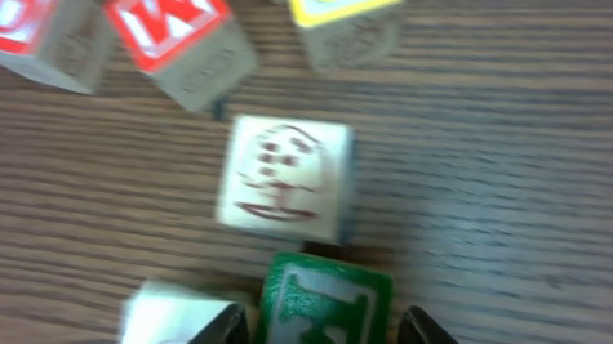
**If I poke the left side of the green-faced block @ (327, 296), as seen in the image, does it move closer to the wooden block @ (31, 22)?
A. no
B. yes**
A.

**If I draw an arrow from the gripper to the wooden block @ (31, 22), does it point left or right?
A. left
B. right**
A.

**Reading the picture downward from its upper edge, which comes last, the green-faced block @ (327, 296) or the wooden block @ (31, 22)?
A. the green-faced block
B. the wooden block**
A.

